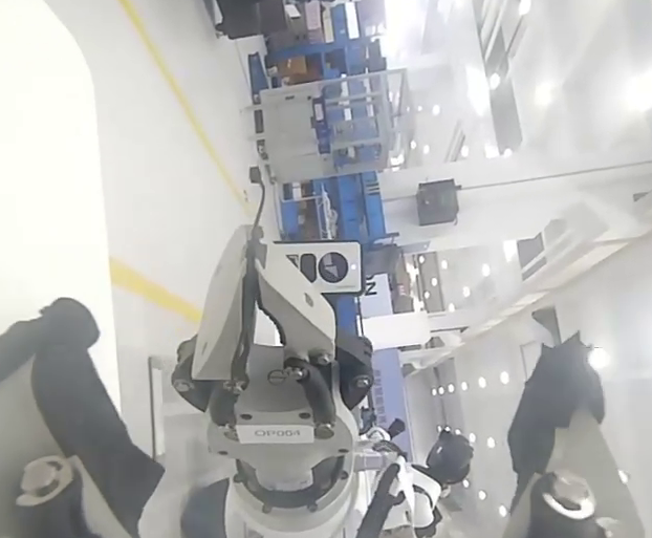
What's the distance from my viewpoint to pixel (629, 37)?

Approx. 5.195 meters

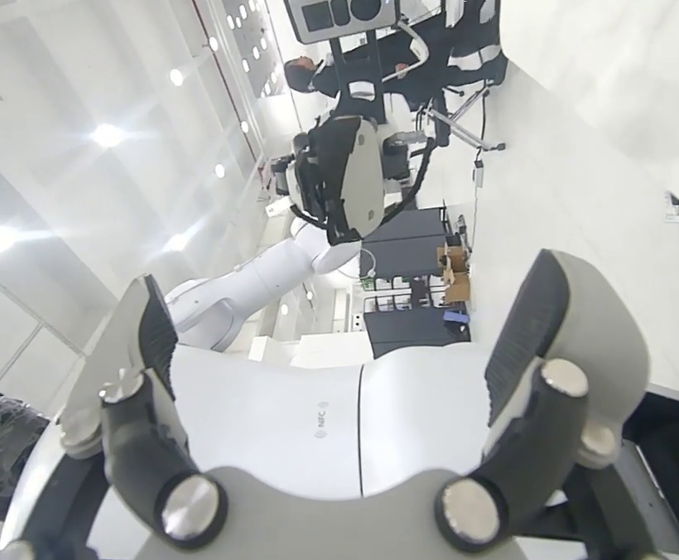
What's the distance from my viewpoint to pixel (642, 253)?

Approx. 1.352 meters

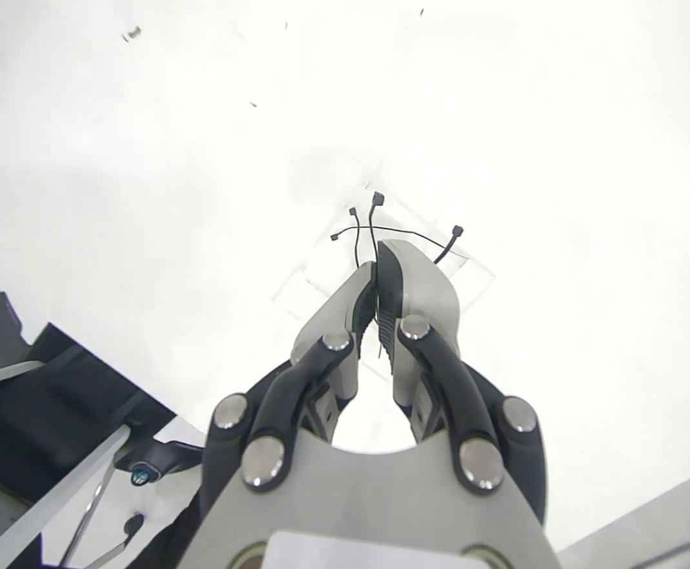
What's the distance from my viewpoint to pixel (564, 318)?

Approx. 0.195 meters

